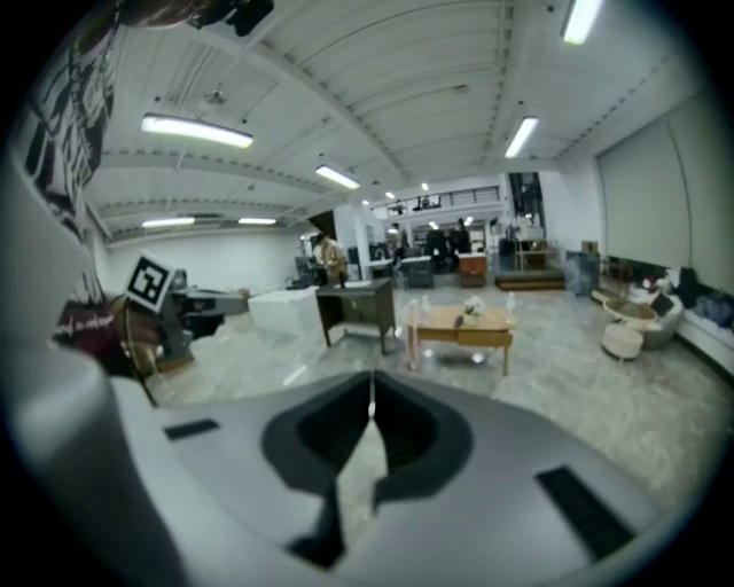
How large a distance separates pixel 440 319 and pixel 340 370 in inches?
42.62

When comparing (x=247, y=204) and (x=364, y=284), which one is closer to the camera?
(x=364, y=284)

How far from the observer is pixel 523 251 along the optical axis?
133.58 inches

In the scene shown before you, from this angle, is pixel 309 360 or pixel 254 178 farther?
pixel 254 178

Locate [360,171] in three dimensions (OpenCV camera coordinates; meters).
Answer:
(-0.254, -2.549, 3.302)

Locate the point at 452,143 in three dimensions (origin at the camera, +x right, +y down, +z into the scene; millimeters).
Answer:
(1440, -2618, 2389)

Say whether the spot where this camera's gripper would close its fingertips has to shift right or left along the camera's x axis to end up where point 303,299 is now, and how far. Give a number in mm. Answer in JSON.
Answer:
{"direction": "left", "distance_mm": 1056}

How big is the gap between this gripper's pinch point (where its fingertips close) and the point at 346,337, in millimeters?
2290

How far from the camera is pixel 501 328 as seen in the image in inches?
41.54

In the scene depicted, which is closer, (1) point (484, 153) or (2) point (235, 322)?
(1) point (484, 153)

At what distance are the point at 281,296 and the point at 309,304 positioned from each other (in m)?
0.642

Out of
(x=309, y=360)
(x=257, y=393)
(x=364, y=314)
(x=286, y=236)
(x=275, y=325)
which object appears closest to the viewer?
(x=257, y=393)

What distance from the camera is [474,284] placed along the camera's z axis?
12.175 feet

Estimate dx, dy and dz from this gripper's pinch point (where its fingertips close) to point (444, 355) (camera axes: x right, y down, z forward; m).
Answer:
(0.725, 0.616, 1.476)

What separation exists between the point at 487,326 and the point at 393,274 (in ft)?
12.721

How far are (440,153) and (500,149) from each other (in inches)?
45.75

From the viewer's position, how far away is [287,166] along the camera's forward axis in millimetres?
2563

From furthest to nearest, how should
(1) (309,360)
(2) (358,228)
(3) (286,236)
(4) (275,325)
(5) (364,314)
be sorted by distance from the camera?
(3) (286,236) > (2) (358,228) > (4) (275,325) > (5) (364,314) > (1) (309,360)

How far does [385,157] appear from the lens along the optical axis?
100.68 inches

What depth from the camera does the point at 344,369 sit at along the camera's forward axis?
63.43 inches

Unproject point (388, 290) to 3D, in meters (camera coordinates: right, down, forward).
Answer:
(0.175, 0.018, 1.884)

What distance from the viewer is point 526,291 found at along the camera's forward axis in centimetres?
279.1

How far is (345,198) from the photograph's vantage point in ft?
15.306

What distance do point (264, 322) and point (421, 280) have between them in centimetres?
371.1

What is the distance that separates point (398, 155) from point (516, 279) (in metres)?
3.572

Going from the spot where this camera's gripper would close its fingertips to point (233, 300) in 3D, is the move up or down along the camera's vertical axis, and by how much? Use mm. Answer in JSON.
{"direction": "up", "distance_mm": 33}

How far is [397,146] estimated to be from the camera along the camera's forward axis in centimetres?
247.4
